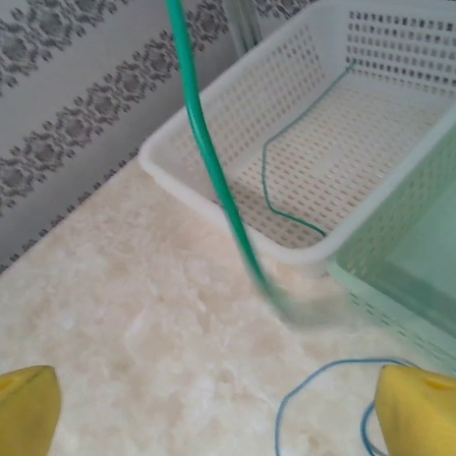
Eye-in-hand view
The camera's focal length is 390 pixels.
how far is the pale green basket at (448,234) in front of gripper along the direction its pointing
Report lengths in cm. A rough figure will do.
26cm

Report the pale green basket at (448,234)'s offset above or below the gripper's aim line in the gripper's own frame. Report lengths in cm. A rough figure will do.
8cm down

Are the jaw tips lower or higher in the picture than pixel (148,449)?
higher

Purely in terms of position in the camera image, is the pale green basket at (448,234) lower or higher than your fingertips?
higher

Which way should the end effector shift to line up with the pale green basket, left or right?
right

